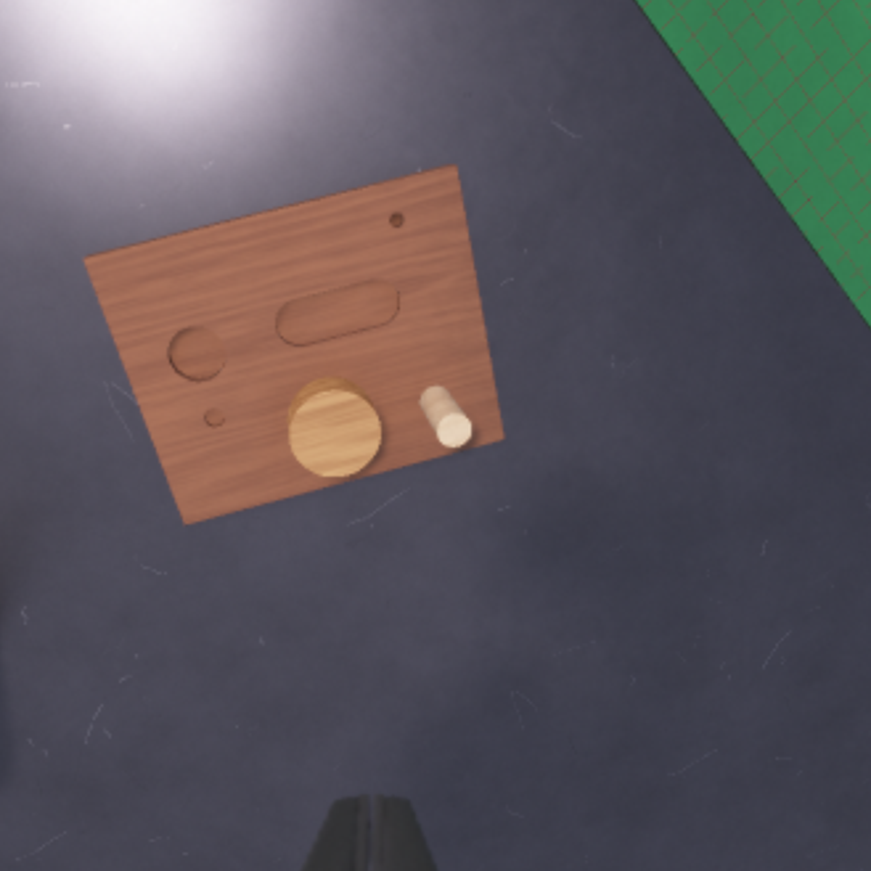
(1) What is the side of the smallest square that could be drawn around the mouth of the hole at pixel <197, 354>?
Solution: Approximately 2.5cm.
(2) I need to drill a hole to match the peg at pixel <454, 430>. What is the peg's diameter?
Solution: Approximately 1.5cm.
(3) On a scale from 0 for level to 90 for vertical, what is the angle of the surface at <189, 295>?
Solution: Approximately 0°.
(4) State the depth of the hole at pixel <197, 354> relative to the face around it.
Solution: Approximately 0.6cm.
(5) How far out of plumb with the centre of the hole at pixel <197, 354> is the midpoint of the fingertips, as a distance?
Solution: Approximately 4.4cm.
